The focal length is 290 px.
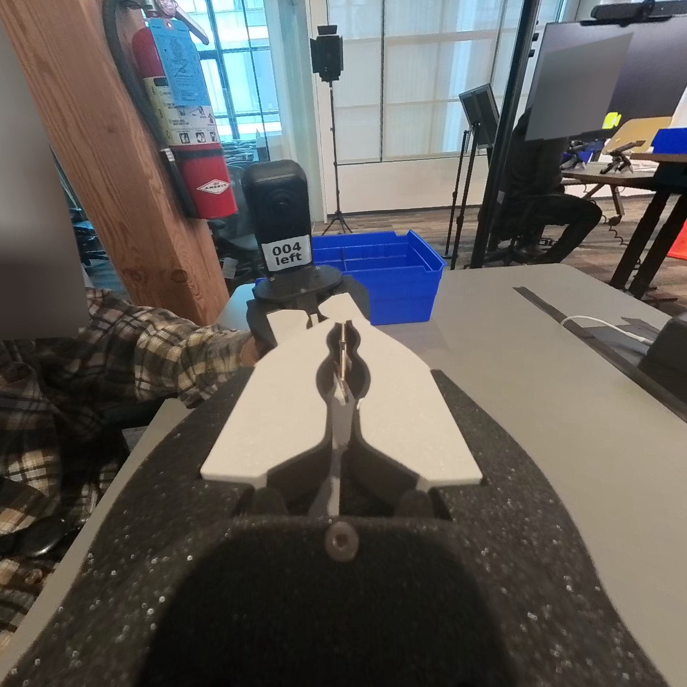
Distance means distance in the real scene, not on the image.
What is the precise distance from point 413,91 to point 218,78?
262.9 centimetres

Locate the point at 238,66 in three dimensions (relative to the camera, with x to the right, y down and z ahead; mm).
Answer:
(-1342, -3540, 3682)

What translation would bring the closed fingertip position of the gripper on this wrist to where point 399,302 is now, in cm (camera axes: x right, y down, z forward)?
(8.9, -5.6, 31.4)

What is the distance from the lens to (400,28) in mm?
3697

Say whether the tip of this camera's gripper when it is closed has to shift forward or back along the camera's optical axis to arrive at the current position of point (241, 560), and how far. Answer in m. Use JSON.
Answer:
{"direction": "back", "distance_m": 0.097}

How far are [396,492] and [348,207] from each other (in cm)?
522.4

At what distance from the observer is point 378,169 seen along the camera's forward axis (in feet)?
14.76

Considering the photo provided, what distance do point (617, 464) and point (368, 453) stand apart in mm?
323

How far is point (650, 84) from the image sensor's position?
3071mm

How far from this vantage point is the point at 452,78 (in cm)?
398.1

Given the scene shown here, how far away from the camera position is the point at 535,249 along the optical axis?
97.38 inches

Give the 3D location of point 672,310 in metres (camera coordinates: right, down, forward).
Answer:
(2.100, -0.209, 1.840)

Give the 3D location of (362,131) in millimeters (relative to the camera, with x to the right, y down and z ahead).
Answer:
(279, -3149, 4282)

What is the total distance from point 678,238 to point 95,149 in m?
4.05

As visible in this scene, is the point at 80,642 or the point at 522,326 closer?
the point at 80,642

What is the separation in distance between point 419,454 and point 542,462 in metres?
0.28

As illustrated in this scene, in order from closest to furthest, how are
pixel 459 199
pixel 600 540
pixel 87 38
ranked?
pixel 600 540, pixel 87 38, pixel 459 199

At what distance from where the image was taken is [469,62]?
12.770 feet

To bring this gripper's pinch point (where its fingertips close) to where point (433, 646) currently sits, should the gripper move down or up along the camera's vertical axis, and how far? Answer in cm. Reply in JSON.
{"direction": "down", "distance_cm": 5.0}

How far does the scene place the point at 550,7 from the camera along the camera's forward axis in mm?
3575

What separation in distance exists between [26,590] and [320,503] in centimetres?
25.7

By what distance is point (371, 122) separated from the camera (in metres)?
4.22

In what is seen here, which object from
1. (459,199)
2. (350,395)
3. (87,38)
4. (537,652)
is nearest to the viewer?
(537,652)

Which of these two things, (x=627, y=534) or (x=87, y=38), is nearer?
(x=627, y=534)

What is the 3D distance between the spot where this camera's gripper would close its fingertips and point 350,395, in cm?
22.0

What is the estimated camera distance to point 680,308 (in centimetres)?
186.9

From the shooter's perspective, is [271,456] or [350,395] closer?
[271,456]
